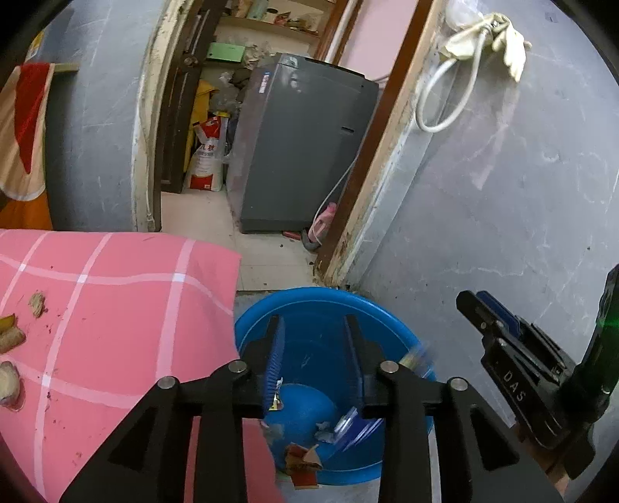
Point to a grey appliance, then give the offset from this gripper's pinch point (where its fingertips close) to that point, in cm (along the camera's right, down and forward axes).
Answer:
(298,151), offset (-5.3, -50.1, 80.9)

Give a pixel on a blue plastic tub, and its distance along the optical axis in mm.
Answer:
[309, 305], 346 mm

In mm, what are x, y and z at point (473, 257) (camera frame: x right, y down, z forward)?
(445, -7, 538)

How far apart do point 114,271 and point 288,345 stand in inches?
11.96

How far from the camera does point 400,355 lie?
313mm

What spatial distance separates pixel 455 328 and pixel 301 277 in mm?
647

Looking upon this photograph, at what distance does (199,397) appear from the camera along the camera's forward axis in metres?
0.064

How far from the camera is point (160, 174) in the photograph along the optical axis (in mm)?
586

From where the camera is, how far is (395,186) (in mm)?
748

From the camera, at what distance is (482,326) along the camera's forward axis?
5.24 inches

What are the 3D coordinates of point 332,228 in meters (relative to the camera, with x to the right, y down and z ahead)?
(0.089, -0.129, 0.945)

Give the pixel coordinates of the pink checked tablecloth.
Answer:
(108, 309)

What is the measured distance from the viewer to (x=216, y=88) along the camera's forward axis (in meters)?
1.067

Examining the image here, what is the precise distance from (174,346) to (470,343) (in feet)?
2.256

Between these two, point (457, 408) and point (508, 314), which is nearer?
point (457, 408)

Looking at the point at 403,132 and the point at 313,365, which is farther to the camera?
the point at 403,132

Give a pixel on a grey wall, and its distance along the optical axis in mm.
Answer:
[503, 193], 444 mm

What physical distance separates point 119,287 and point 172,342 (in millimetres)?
79

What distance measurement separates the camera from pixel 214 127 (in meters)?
1.170

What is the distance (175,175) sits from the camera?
1190 millimetres
